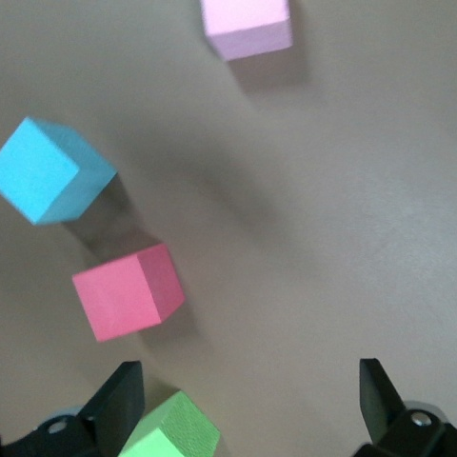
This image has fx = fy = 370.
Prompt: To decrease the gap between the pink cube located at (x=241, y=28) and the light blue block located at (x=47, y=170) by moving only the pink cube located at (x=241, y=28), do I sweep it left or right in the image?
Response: left

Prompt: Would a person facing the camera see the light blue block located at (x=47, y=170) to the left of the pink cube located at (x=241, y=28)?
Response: no

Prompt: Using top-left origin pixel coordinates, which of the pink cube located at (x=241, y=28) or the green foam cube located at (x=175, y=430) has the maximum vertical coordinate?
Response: the green foam cube

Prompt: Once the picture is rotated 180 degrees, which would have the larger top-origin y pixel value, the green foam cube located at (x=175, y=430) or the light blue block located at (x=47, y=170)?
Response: the light blue block

